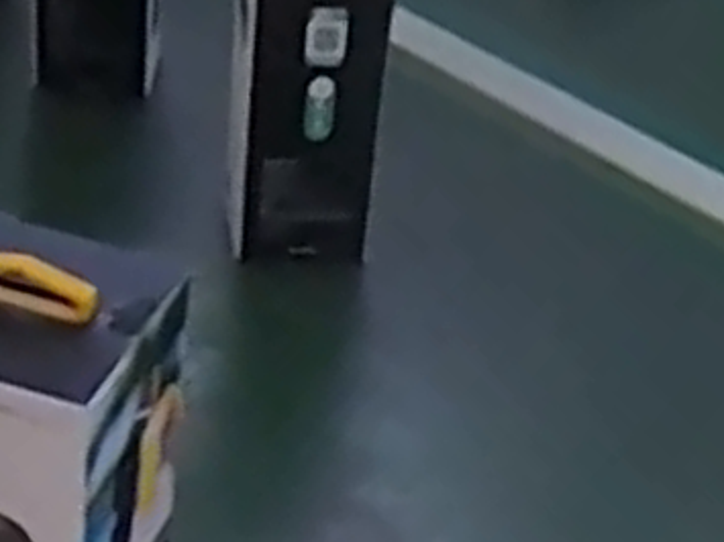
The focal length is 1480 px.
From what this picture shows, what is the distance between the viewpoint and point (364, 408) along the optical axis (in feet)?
2.961

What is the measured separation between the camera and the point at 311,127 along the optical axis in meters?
0.808

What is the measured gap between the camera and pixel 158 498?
0.473 m

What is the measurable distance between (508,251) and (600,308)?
76mm

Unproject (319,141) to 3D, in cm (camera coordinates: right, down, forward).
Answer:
(-2.4, -7.1, 81.8)

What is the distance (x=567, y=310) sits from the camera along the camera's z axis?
3.036 ft

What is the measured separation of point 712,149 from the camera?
1.471m

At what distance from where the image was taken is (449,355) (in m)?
0.908

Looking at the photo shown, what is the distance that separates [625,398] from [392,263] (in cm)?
19.1

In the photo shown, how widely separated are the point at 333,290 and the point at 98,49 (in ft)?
0.864

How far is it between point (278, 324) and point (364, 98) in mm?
149

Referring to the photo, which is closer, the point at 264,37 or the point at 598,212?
the point at 264,37

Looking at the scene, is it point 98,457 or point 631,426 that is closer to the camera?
point 98,457

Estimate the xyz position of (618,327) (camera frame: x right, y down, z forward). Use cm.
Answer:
(16.2, 3.5, 93.4)

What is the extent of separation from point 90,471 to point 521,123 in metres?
0.505

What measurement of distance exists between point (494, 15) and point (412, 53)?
91.0 cm

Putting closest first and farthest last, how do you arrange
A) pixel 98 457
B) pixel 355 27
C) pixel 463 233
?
pixel 98 457, pixel 355 27, pixel 463 233

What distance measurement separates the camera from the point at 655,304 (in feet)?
3.059

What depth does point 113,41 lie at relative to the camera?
0.995m

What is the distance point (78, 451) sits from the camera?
392mm

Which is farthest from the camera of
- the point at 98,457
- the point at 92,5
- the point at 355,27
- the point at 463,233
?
the point at 92,5

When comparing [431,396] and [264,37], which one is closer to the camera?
[264,37]

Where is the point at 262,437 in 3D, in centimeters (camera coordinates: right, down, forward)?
(-6.0, 10.1, 89.6)
